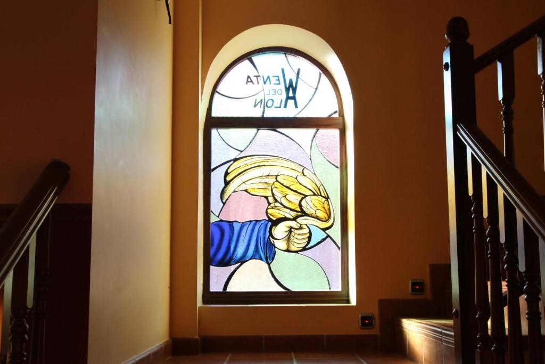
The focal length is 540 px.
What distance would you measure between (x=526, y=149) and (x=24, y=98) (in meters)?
3.21

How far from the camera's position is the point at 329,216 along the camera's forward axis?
3.92 meters

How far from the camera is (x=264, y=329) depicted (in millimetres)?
3547

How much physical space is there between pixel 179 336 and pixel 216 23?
2.17 m

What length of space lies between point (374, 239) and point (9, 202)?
7.75 ft

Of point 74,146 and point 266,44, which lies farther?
point 266,44

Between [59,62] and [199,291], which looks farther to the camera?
[199,291]

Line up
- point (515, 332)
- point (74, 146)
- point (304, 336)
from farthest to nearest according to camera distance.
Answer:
point (304, 336) → point (74, 146) → point (515, 332)

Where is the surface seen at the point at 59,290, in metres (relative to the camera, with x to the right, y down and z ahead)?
(-0.80, 0.40, 2.00)

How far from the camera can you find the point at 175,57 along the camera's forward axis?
3.68 m

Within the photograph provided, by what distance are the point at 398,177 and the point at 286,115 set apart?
0.95m

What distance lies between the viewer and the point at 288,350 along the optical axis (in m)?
3.52

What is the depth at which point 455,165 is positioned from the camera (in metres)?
1.90

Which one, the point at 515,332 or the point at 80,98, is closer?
the point at 515,332

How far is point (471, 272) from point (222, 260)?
91.3 inches

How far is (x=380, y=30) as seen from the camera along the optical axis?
12.5ft

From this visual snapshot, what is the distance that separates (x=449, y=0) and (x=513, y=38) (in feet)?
7.72

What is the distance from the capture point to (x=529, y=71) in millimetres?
3783

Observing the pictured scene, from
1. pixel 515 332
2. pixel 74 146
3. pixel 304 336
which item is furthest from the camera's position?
pixel 304 336

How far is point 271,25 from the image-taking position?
12.6ft

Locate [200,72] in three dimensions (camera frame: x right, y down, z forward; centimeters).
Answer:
(-50, -77, 375)

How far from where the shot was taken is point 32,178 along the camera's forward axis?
2037 mm

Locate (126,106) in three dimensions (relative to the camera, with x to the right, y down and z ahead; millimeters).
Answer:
(-690, -355, 2529)
